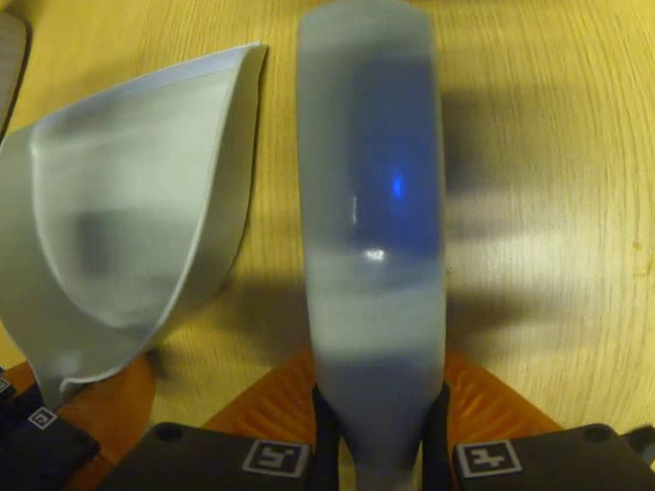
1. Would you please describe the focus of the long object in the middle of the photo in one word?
Blurry
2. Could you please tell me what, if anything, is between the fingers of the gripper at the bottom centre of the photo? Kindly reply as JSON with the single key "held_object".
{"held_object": "a long, smooth, grey object with a bluish sheen"}
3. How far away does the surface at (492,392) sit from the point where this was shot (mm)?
98 millimeters.
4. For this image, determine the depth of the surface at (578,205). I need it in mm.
112 millimeters.
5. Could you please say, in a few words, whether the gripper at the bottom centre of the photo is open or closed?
Closed around an object
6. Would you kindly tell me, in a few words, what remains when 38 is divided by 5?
A remainder of three
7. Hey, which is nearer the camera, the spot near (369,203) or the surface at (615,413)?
The spot near (369,203).
